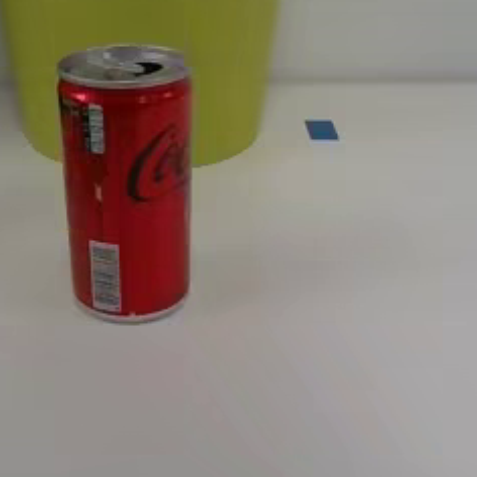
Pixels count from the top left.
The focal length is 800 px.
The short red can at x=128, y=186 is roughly 1.9 inches across.
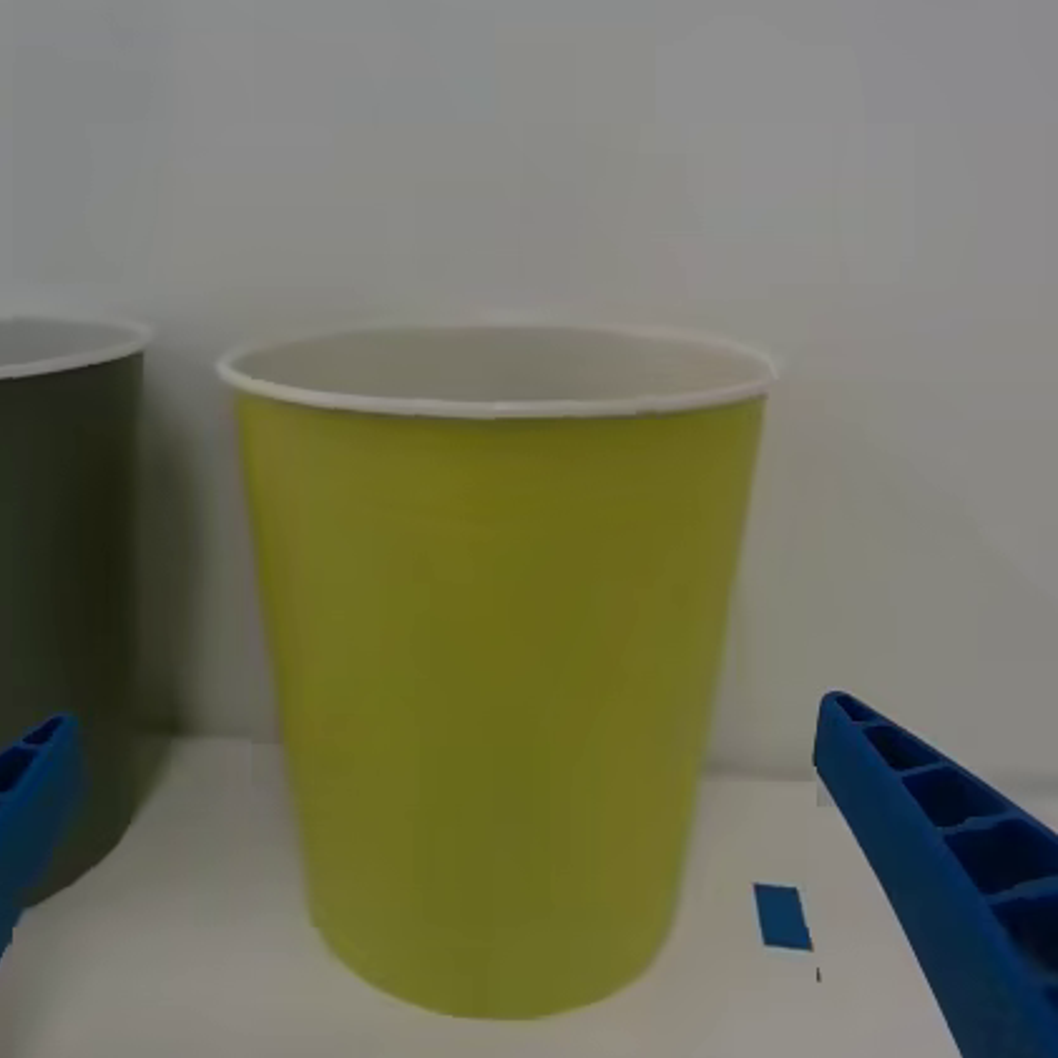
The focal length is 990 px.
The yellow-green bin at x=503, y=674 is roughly 6.3 inches across.
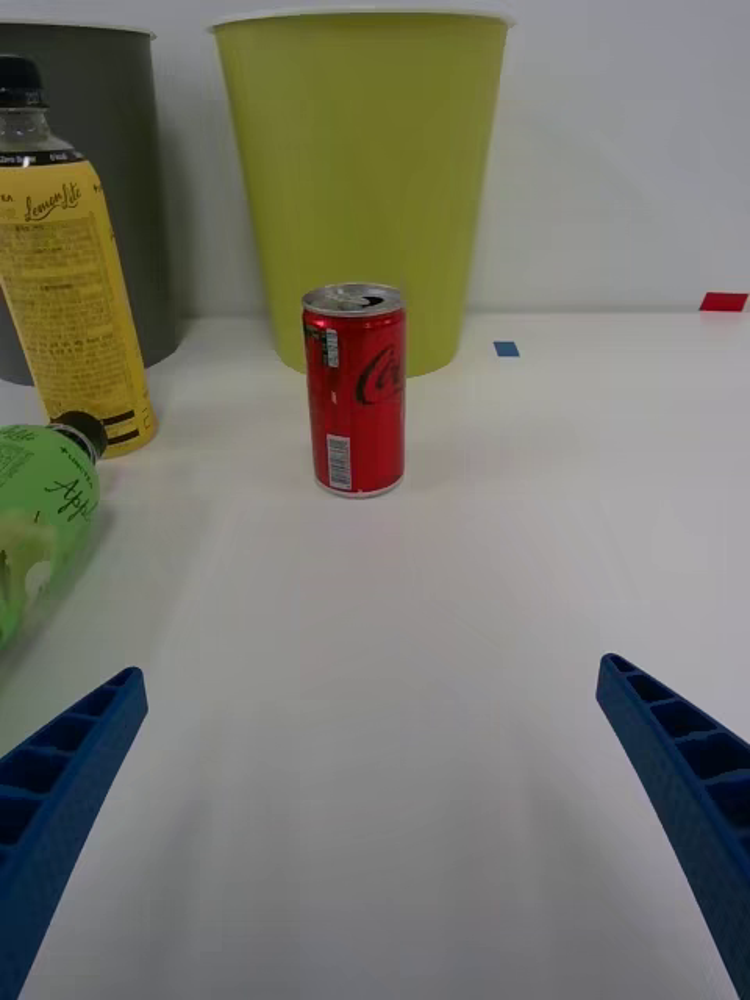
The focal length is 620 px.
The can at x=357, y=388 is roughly 1.9 inches across.
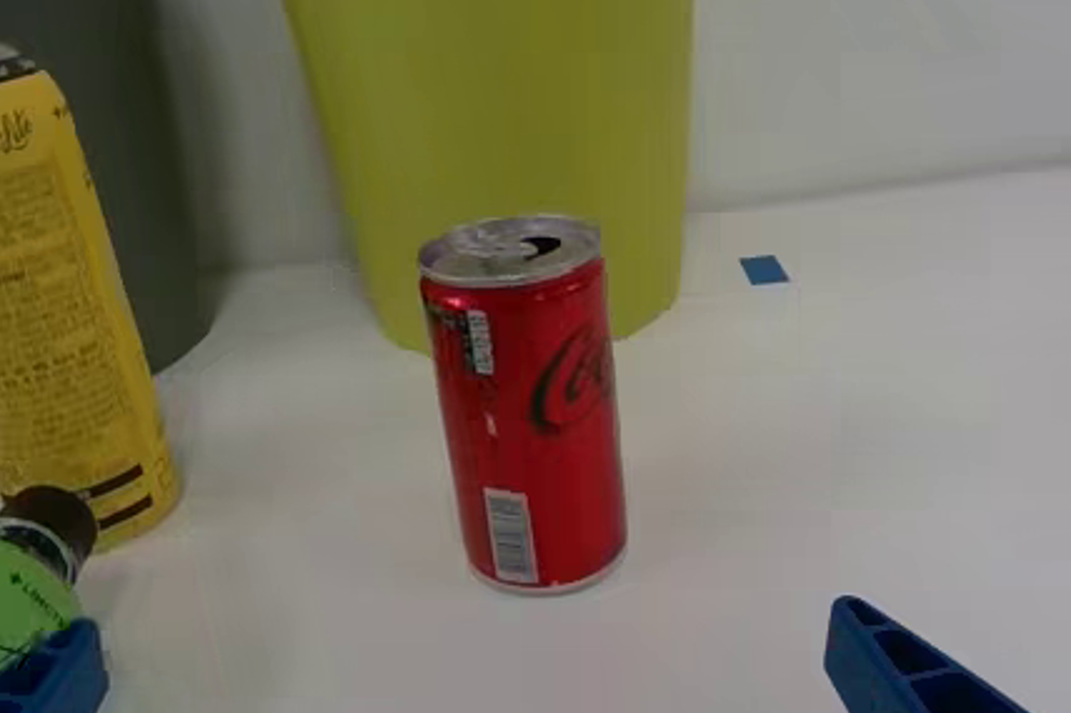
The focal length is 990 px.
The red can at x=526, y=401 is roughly 1.9 inches across.
